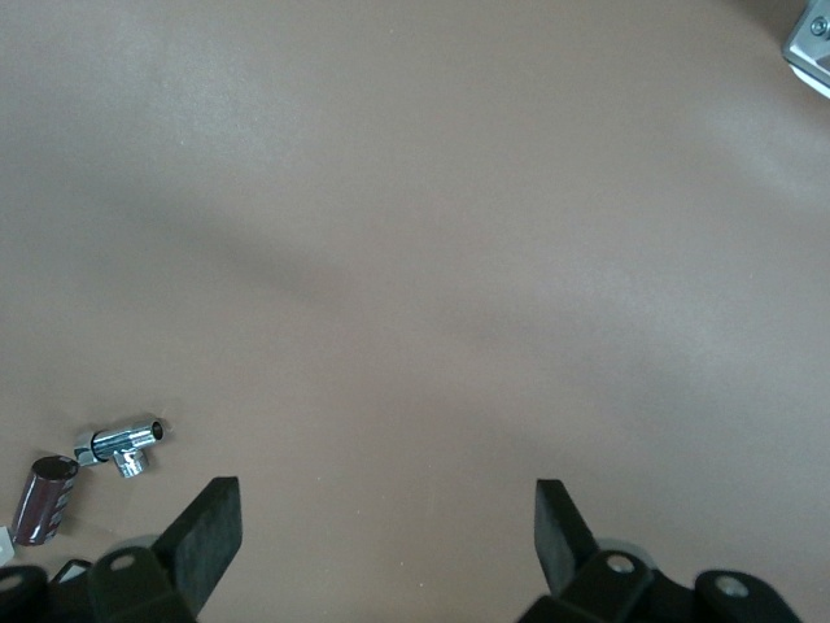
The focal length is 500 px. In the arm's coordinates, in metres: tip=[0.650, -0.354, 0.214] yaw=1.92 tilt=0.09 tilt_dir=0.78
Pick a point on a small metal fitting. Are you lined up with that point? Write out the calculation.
Small metal fitting: at (119, 444)
Where the gripper would land: (395, 352)
Error right in the picture ≈ -0.206 m
Error up in the picture ≈ -0.062 m
Picture right, in the arm's axes = (cos(yaw), sin(yaw)) = (cos(1.92), sin(1.92)) = (-0.342, 0.940)
Picture up, in the arm's axes = (-sin(yaw), cos(yaw)) = (-0.940, -0.342)
Move = error right · picture right + error up · picture up = -0.206 · (-0.342, 0.940) + (-0.062) · (-0.940, -0.342) = (0.129, -0.172) m
New position = tip + move = (0.650, -0.354) + (0.129, -0.172) = (0.779, -0.526) m
Distance to move = √(0.129² + (-0.172)²) = 0.215 m
Lined up (within 0.02 m)? 0.215 ≥ 0.02, so no
